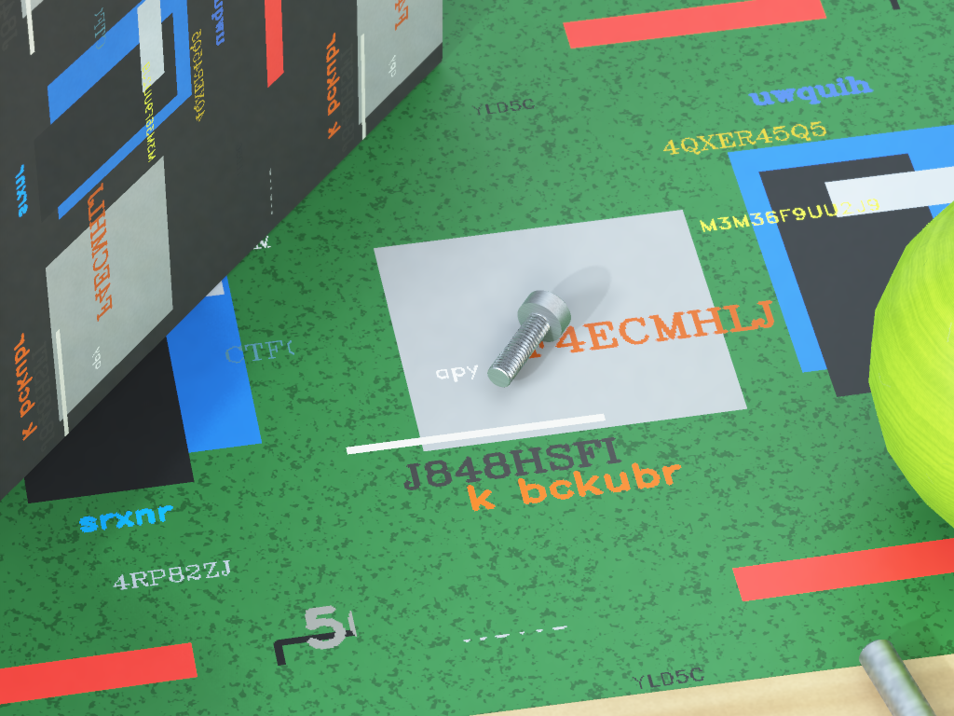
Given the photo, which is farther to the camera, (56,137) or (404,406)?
(404,406)

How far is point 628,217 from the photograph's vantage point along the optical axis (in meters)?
0.813

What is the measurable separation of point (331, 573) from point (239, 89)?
0.095 m

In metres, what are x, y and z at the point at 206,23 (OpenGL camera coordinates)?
(-0.049, 0.061, -0.751)

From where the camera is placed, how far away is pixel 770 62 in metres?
0.846

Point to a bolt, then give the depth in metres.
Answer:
(535, 328), 0.781 metres

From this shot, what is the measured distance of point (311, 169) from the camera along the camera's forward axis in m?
0.812

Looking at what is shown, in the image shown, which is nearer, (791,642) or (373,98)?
(791,642)

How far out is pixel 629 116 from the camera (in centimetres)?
83.4

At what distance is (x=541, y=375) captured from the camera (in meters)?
0.782

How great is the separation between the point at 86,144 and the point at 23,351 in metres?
0.040

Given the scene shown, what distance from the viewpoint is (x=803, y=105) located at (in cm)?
83.7

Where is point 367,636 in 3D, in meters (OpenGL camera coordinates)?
(-0.020, -0.050, -0.736)

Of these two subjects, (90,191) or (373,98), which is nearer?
(90,191)

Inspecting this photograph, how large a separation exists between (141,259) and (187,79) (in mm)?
36

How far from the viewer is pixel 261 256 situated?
804mm

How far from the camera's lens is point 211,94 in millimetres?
763

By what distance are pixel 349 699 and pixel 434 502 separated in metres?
0.049
